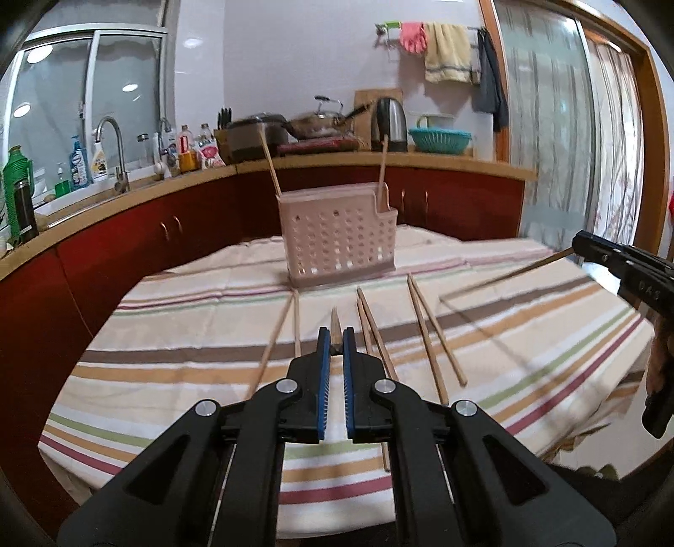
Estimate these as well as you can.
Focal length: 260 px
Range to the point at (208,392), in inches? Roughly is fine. The camera is 9 in from the point at (208,392).
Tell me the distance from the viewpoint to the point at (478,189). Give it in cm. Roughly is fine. Looks like 71 cm.
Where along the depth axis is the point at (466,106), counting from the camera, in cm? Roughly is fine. 100 cm.
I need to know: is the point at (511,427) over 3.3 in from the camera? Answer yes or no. Yes
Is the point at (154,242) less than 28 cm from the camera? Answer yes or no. No
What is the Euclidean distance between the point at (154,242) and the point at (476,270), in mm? It's about 870 mm.
